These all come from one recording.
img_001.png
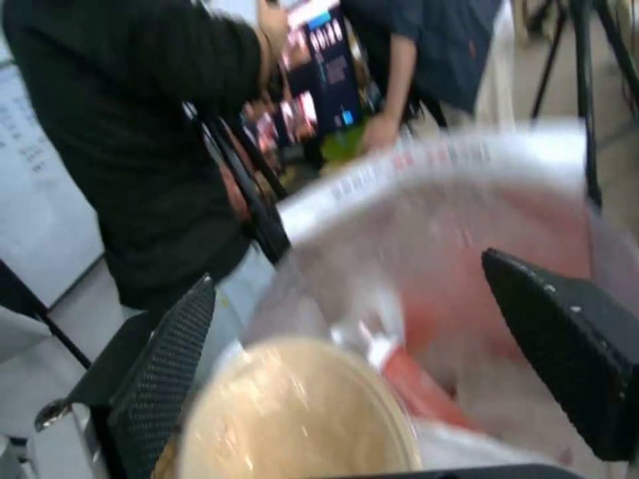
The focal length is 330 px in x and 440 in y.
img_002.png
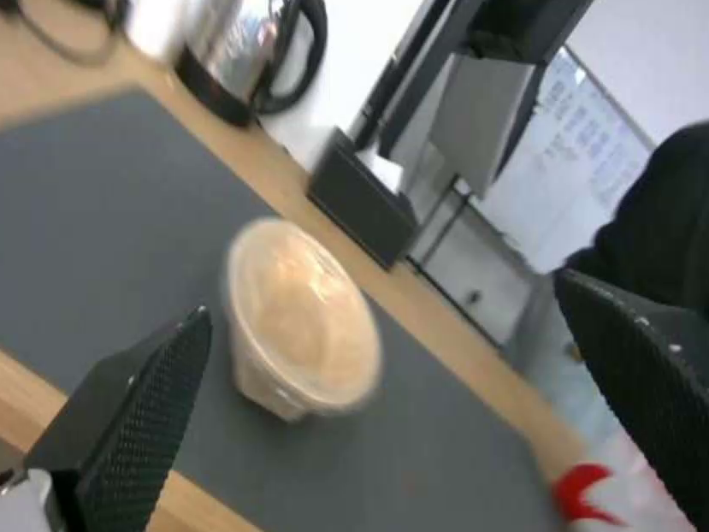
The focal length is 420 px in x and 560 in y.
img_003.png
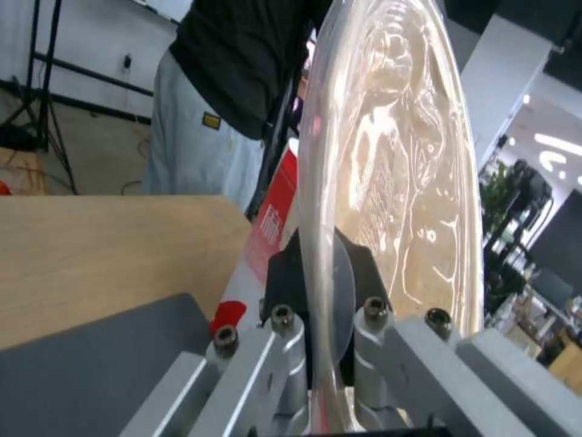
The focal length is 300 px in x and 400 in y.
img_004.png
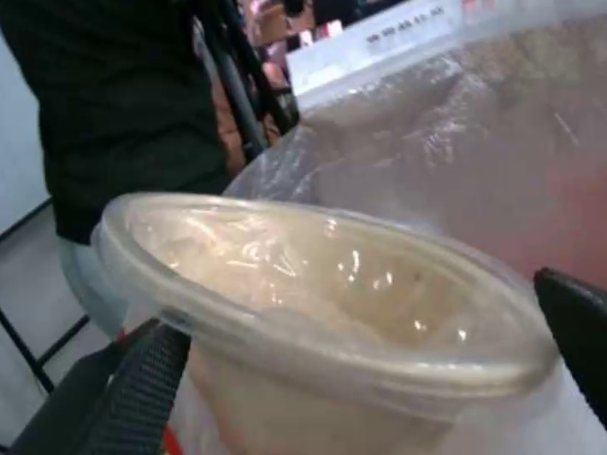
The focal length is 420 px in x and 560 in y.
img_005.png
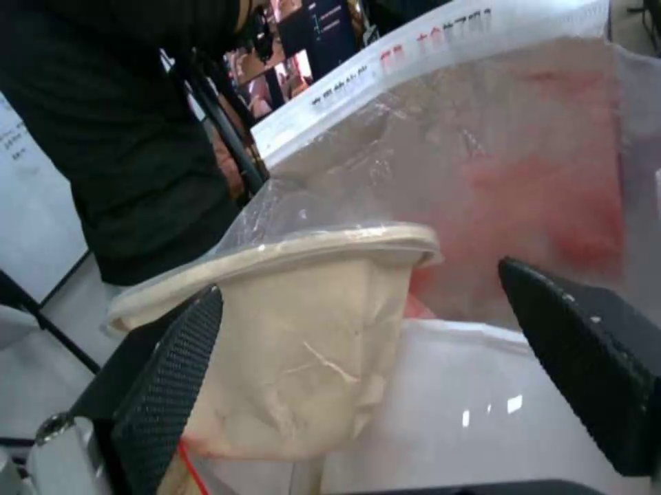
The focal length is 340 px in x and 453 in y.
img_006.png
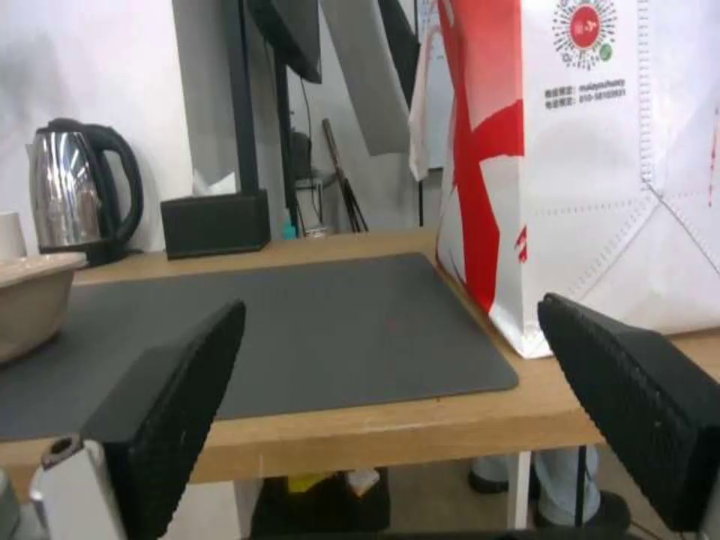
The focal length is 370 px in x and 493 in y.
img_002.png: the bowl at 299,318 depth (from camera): 405mm
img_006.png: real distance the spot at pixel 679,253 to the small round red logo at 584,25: 171mm
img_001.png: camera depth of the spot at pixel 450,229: 318mm
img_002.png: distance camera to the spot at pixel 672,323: 88mm
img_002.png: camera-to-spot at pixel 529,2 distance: 793mm
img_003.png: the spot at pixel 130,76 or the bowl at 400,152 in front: the bowl at 400,152
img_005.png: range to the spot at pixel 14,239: 1576mm
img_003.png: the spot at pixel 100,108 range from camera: 2134mm
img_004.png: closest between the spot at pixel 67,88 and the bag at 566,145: the bag at 566,145
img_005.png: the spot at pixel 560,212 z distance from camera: 262mm
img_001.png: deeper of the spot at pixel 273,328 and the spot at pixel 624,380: the spot at pixel 273,328
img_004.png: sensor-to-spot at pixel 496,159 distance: 286mm
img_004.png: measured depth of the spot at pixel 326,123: 301mm
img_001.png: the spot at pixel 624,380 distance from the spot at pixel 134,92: 672mm
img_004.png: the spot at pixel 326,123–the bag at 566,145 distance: 161mm
